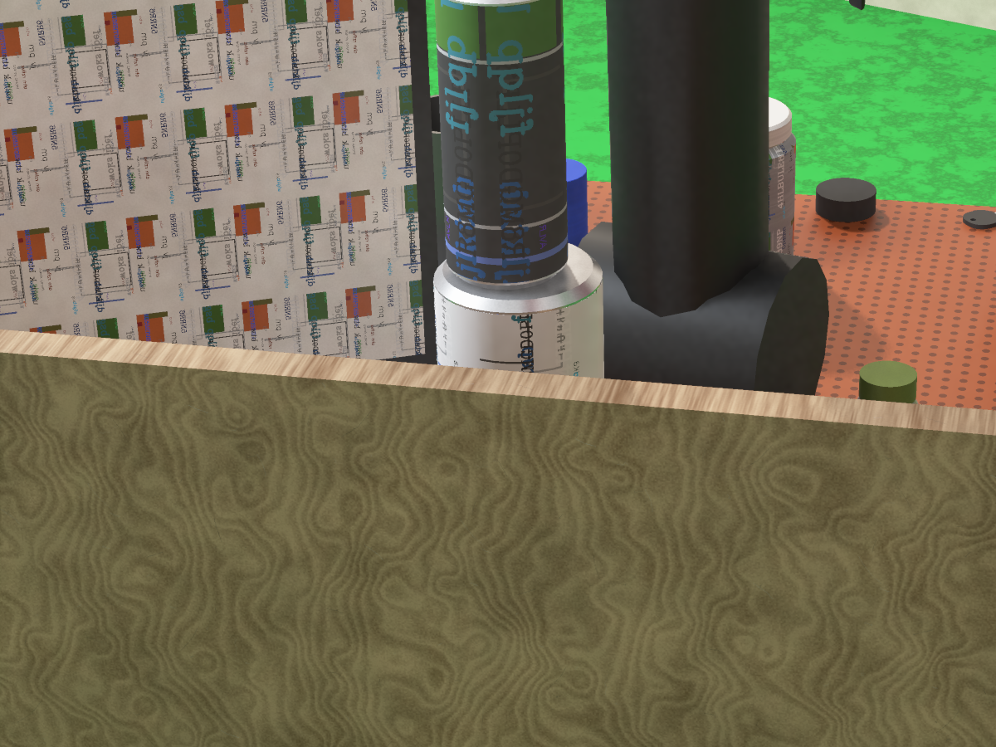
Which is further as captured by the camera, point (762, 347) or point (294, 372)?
point (762, 347)

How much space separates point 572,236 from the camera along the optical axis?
164.6cm

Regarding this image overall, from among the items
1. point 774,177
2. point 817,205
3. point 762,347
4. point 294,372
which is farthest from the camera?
point 817,205

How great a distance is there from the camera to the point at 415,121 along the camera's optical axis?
4.103ft

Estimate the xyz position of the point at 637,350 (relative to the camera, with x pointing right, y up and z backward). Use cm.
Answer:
(7.2, 1.2, -132.1)

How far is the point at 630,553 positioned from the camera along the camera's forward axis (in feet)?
3.40

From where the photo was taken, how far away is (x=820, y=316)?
53.84 inches

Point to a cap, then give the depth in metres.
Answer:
(846, 199), 1.767 metres

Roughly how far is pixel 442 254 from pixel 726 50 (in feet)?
1.64

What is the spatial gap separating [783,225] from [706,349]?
39.7 cm

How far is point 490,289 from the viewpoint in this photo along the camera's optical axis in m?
1.10

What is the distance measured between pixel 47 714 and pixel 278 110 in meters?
0.31

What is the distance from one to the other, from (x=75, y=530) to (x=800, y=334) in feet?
1.41

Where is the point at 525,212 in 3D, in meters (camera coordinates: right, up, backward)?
(0.012, 0.068, -1.083)

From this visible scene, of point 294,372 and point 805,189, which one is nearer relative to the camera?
point 294,372

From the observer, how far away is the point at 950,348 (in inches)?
62.94

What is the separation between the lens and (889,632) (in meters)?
1.02

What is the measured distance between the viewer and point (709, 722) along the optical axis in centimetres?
106.4
